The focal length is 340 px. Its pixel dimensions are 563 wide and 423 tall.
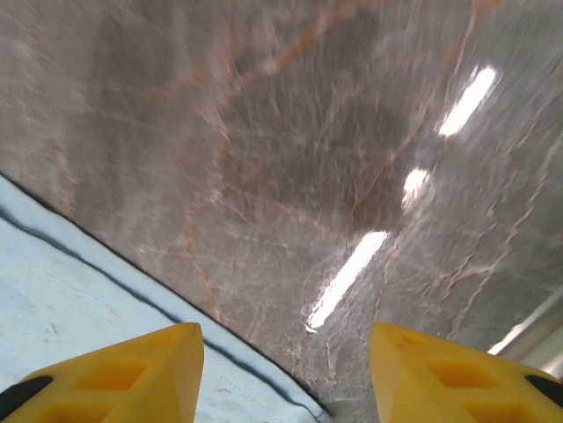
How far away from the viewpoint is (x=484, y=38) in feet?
0.30

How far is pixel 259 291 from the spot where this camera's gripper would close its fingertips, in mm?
43

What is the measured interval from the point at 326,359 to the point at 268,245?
60mm

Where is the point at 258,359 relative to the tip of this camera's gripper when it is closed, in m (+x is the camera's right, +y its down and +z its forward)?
(-0.012, 0.031, 0.057)

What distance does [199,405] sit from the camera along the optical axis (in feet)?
0.55

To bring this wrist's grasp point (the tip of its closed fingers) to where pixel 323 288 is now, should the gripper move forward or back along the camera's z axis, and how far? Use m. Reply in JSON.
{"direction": "forward", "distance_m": 0.038}

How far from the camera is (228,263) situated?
13.1 cm

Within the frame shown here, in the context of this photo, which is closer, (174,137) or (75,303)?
(174,137)

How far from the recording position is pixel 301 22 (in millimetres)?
94

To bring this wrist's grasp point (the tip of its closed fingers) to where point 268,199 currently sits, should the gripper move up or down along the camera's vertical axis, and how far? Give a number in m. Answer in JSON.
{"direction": "up", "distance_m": 0.038}

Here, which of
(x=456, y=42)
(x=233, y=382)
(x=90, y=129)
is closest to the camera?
(x=456, y=42)

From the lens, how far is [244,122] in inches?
4.23

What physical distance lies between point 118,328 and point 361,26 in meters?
0.15

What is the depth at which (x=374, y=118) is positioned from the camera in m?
0.10

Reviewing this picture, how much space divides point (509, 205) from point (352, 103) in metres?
0.06

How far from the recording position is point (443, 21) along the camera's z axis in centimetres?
9.1

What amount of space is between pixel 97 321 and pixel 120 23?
0.395 feet

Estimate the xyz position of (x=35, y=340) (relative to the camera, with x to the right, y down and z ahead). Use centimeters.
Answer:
(-11.7, 6.2, 16.0)

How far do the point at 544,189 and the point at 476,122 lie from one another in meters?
0.03

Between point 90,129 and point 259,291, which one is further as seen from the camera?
point 259,291

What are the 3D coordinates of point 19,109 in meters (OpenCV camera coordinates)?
(-0.088, -0.033, 0.113)

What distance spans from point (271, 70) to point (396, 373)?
0.278ft

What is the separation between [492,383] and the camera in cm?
6.3

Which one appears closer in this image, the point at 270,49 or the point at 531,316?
the point at 270,49

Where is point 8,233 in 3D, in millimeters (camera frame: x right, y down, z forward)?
(-109, 10, 135)

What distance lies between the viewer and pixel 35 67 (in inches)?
4.19

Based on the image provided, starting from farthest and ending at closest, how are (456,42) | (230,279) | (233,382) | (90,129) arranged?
(233,382), (230,279), (90,129), (456,42)
